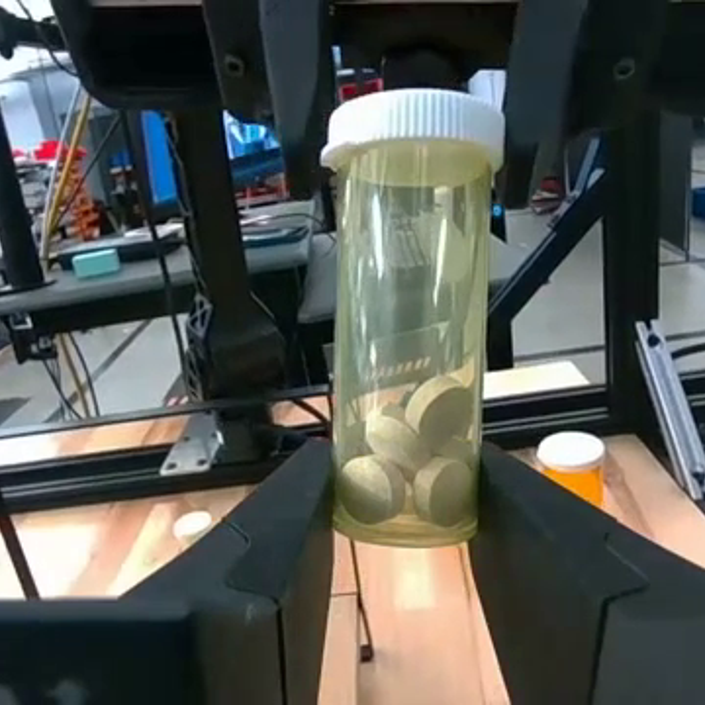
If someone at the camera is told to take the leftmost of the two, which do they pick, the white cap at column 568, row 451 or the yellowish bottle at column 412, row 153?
the yellowish bottle
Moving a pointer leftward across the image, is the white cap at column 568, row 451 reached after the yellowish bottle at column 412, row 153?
no
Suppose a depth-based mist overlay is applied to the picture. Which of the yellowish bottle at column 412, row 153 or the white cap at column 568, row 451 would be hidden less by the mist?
the yellowish bottle
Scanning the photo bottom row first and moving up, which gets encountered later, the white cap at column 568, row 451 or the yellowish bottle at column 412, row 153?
the yellowish bottle
